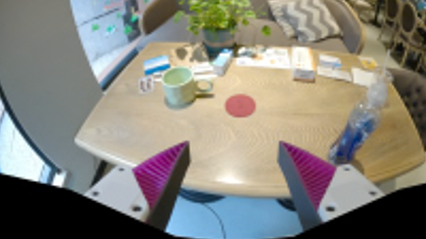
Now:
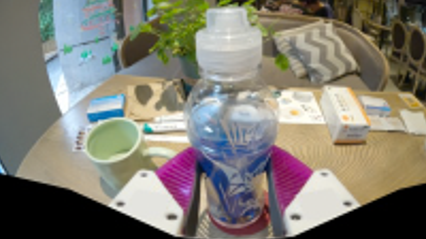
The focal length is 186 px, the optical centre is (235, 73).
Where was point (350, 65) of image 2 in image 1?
[333, 29]
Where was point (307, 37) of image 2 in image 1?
[297, 5]
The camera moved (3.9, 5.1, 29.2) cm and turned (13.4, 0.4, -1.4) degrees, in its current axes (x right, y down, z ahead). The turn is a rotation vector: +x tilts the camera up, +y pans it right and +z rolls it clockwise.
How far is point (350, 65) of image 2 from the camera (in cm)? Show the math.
In image 1: (333, 29)
Lens distortion: too large to triangulate
Depth by eye ≈ 110.0 cm
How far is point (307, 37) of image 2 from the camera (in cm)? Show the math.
In image 1: (297, 5)
Lens distortion: too large to triangulate
Depth by eye ≈ 118.8 cm
